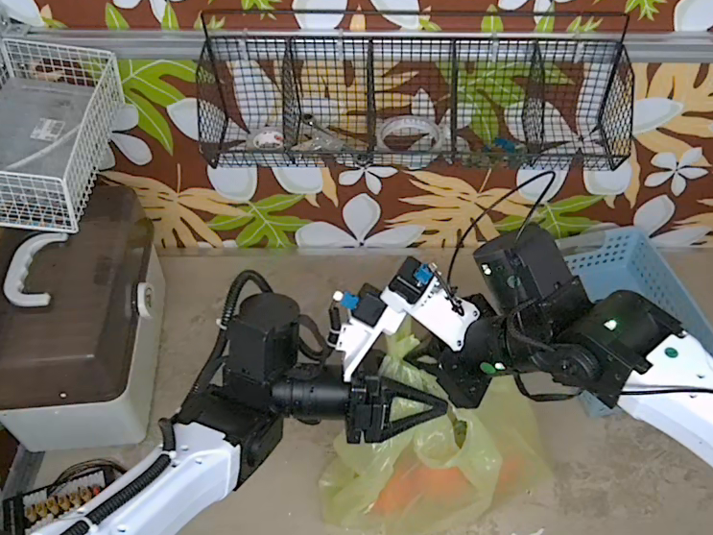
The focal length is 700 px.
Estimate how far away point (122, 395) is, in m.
0.89
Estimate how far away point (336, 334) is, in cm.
69.1
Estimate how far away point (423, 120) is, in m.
1.00
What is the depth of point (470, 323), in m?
0.68
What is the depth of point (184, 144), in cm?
110.2
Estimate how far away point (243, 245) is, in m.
1.26
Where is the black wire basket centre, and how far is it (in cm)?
(374, 89), 98.7 cm
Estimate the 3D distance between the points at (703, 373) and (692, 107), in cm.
67.9
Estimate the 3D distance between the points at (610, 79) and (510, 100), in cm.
13.7
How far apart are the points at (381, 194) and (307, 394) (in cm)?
57.2
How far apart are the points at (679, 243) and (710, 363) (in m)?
0.81
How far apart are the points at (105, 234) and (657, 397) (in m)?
0.76
